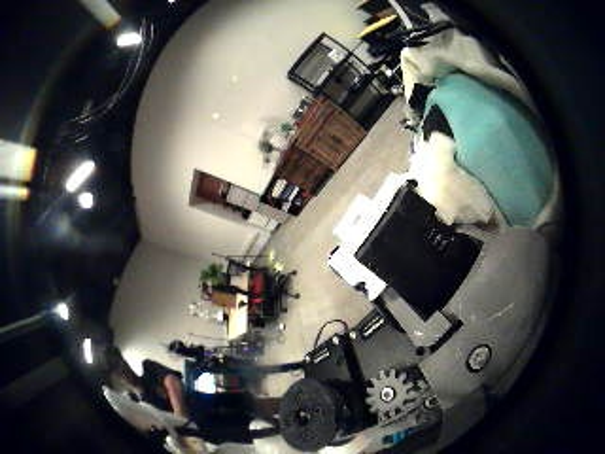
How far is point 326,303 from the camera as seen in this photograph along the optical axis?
145.3 centimetres

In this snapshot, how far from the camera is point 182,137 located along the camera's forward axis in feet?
5.79

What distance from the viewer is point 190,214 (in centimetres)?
291.6

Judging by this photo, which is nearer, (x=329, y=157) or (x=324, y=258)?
(x=324, y=258)

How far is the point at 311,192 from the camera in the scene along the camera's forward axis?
98.24 inches

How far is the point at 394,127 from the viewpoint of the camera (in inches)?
54.40

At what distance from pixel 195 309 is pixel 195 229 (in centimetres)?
208.4

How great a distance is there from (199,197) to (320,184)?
9.544ft

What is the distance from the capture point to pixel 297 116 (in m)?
1.75

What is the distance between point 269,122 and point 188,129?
1.43 meters

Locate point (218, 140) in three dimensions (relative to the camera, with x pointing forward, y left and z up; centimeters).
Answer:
(196.7, 137.6, 137.6)

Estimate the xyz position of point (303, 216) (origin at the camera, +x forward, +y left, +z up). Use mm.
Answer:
(2702, -49, 127)

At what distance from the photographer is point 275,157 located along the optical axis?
227.7cm

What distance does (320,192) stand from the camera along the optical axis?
2482 mm

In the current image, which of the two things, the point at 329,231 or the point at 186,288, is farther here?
the point at 186,288

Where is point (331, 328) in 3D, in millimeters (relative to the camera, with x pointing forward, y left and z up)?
(1183, -302, -1026)

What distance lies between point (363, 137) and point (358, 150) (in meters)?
0.24

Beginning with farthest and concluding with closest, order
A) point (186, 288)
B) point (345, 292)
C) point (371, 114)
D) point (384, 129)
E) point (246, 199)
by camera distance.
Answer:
point (186, 288)
point (246, 199)
point (371, 114)
point (384, 129)
point (345, 292)

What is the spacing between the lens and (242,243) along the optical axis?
3799 mm

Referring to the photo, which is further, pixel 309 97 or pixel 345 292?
pixel 309 97

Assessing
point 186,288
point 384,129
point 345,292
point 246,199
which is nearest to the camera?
point 345,292

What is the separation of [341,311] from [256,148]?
2571mm

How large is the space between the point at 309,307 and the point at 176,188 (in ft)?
11.16
